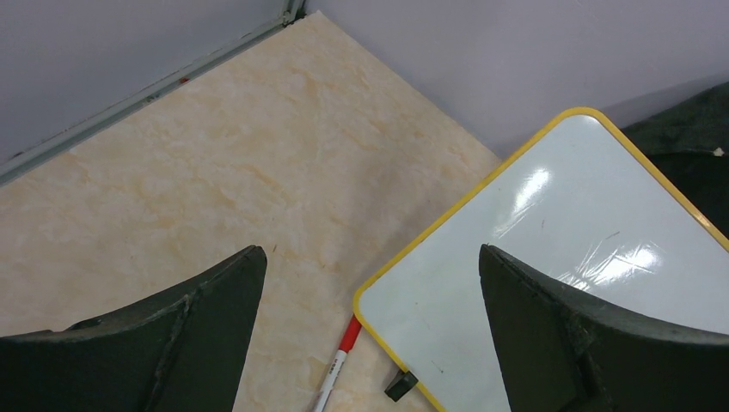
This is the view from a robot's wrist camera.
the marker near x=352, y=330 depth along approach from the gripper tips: 6.7 cm
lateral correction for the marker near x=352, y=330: Left
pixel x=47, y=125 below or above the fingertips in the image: Above
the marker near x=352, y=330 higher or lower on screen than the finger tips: Lower
